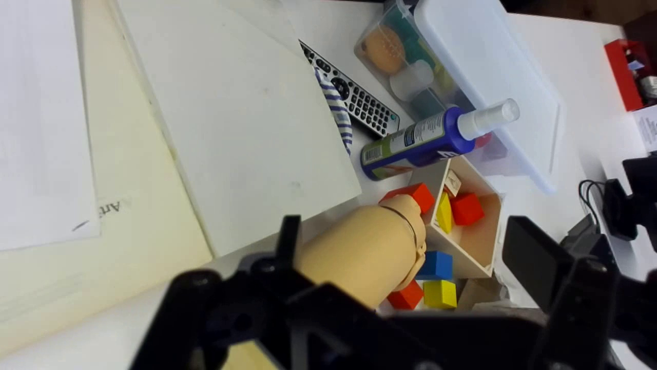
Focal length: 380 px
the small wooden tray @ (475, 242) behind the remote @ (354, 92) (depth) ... 3.0 in
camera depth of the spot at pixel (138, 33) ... 12.5 in
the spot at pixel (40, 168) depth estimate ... 10.0 in
